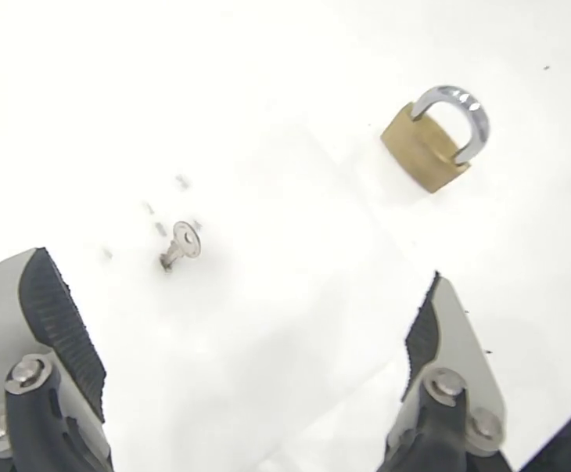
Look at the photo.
If I'm looking through this camera, how far away is the padlock at <425, 152>? I need it in cm. Roughly is fine. Write numbers in words.
twenty centimetres

Give me the direct distance from the key at <181, 238> to pixel <2, 239>. I need it in cm. Roughly is fine. Write numbers in words.
ten centimetres

depth from camera for pixel <2, 239>
I need it in cm. Roughly is fine. Write numbers in words.
nineteen centimetres

